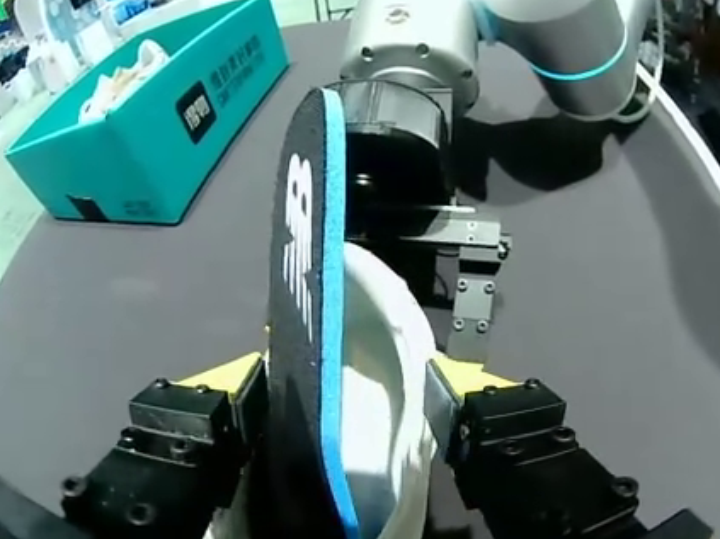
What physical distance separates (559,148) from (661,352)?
0.763 feet

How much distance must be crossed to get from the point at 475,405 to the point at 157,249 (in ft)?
1.13

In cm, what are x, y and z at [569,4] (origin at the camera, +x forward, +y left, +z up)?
(14.9, -13.1, 16.0)

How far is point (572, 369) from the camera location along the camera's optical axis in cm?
20.3

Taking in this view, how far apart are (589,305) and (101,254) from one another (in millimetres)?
482

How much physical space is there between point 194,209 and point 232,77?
7.14 inches

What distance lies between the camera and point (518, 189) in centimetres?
29.9

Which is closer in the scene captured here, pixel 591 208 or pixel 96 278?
pixel 591 208

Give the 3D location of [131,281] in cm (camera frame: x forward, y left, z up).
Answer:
(30.8, 22.6, -1.8)

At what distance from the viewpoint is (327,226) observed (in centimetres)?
8.9

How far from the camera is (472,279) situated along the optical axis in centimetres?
18.0

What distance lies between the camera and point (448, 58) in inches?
7.11

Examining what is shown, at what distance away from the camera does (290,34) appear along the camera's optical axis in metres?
0.65

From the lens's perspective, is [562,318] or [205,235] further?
[205,235]

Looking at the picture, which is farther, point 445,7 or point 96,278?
point 96,278

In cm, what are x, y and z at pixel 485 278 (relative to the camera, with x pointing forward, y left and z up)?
(17.9, -6.5, -0.5)

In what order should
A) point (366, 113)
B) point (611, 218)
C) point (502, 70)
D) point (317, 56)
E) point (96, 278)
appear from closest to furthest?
point (366, 113) < point (611, 218) < point (96, 278) < point (502, 70) < point (317, 56)

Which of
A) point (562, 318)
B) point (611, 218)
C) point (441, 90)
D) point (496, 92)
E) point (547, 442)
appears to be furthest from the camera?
point (496, 92)

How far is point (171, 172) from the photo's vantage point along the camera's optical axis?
31.9cm

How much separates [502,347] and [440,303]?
55mm

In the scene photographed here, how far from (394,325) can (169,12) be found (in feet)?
18.40

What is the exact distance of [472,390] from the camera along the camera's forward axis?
0.09 metres

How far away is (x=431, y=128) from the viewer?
0.14 metres
